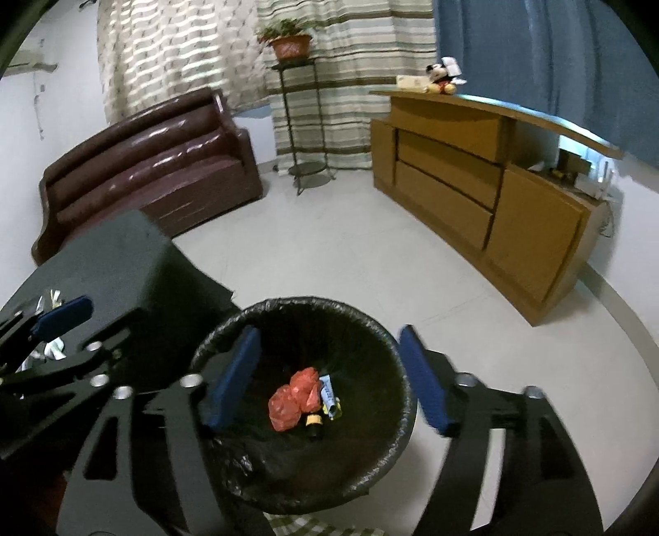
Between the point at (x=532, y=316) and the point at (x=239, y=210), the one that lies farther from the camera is the point at (x=239, y=210).
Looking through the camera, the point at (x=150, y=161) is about 1.5 m away.
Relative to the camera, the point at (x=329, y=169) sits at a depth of 1.9 m.
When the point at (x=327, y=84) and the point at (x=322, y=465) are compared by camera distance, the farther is the point at (x=327, y=84).
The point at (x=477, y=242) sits 0.9 m from the camera.
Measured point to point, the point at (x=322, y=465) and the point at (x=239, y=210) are 1.7 m apart.
